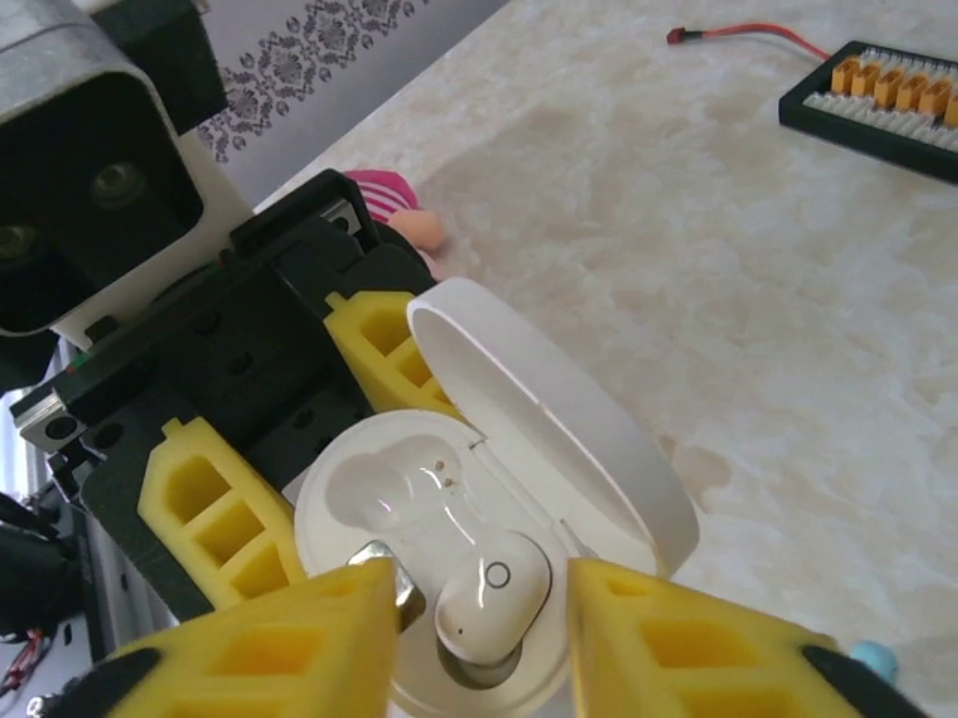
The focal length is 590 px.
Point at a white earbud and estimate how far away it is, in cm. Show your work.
Location: (490, 602)
Opposite edges: (455, 654), (531, 541)
Size in pixels = sqrt((531 - 455)^2 + (654 - 541)^2) = 136 px
Physical size: about 2.1 cm
Depth = focal length * physical size / size in pixels = 590 * 2.1 / 136 = 9.1 cm
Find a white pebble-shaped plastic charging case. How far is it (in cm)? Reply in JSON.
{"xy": [550, 459], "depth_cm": 10.4}
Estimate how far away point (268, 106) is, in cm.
62.3
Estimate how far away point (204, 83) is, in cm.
10.7
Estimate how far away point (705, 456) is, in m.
0.288
